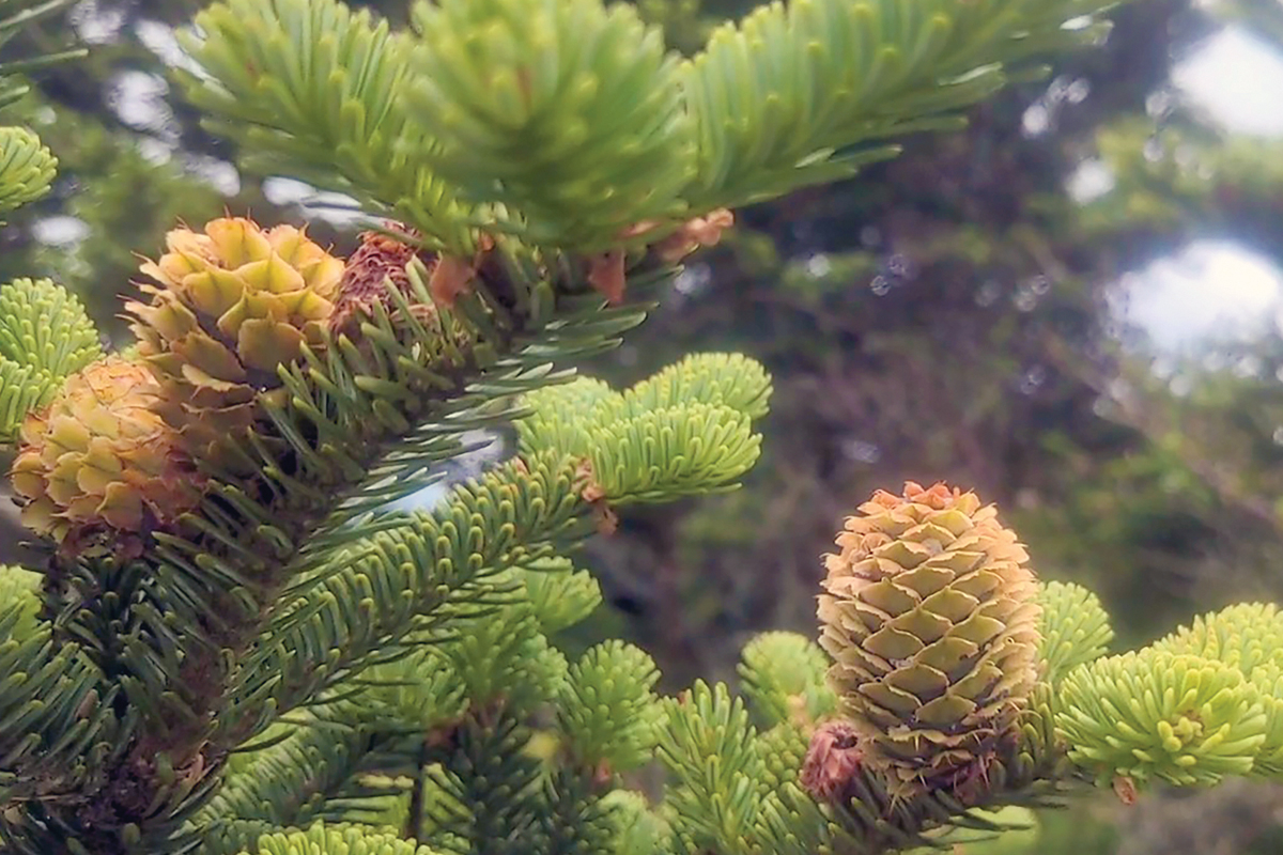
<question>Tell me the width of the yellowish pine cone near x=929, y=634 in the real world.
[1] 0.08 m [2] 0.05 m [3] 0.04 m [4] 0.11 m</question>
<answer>3</answer>
